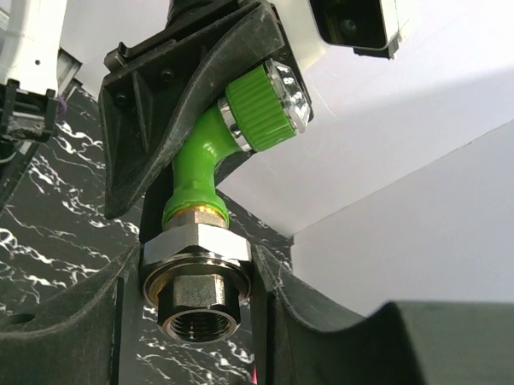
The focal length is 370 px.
distance from fingertips to the metal fitting seen at (197, 256)? Roughly is fine. Write numbers in words. Answer: Three centimetres.
